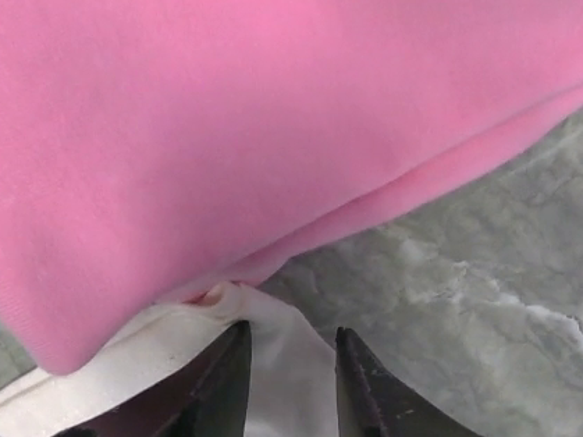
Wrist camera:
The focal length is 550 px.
how far from the pink t-shirt @ 288,75 are the gripper tips right now
Answer in inches. Return JSON.
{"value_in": 2.8}
